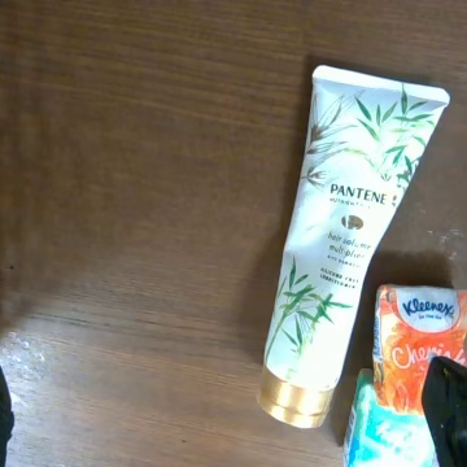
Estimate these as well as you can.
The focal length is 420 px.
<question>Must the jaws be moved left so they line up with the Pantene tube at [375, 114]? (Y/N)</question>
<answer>N.</answer>
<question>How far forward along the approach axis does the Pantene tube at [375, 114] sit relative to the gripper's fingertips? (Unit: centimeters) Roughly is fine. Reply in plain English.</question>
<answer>The remaining forward travel before the fingers are even with the Pantene tube at [375, 114] is 17 centimeters.</answer>
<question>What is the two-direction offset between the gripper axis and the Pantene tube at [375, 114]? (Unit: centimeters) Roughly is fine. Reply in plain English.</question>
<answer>The sideways and vertical offset from the gripper's axis to the Pantene tube at [375, 114] is 9 centimeters to the right and 3 centimeters up.</answer>
